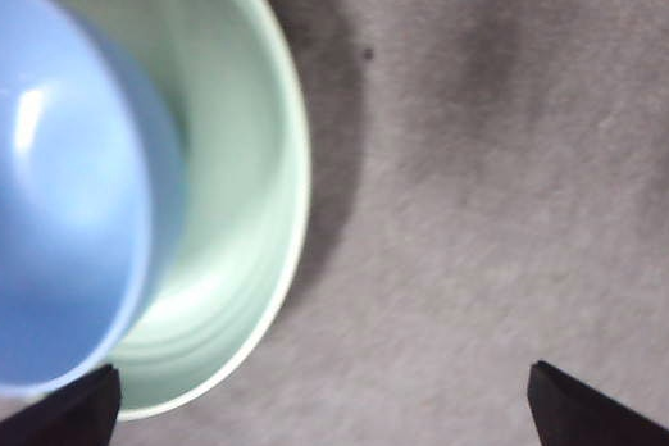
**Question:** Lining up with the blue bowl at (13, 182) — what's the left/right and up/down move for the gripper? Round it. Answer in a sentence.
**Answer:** The gripper is lined up with the blue bowl at (13, 182) once it moves 13 cm to the left and 1 cm up.

